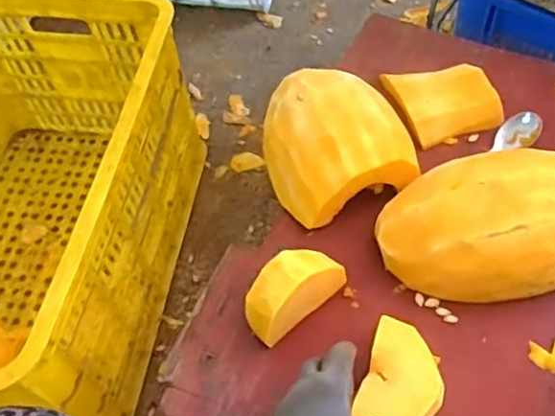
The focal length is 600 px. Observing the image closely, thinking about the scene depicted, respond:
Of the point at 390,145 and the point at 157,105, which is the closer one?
the point at 390,145

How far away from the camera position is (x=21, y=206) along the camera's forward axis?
3.062 ft

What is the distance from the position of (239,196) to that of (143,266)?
226mm

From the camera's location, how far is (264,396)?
515 mm

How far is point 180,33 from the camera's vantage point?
1135 mm

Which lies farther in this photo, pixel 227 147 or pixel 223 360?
pixel 227 147

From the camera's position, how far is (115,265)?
70.0 cm

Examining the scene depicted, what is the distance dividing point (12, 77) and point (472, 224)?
2.378ft

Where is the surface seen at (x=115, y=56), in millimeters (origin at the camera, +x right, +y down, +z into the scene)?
(-225, -213, 870)

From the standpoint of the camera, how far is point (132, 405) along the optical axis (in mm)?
769

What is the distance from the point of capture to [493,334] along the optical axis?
52.3 centimetres

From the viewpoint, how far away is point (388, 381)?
19.16 inches

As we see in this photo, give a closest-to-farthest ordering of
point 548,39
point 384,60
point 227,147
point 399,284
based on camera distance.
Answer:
point 399,284 < point 384,60 < point 548,39 < point 227,147

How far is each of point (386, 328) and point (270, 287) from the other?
4.13 inches

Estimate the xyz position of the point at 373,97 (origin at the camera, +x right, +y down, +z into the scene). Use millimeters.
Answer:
(99, -114, 613)

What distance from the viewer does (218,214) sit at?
0.936 m

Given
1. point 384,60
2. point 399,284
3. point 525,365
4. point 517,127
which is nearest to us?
point 525,365

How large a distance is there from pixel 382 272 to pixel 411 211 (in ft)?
0.232

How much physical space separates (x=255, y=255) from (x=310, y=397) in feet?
0.605

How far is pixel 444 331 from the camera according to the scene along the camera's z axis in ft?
1.727

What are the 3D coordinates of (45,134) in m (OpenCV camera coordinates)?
(-0.367, -0.118, 1.006)

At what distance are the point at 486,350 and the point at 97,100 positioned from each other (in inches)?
27.15

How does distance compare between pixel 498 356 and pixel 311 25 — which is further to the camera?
pixel 311 25
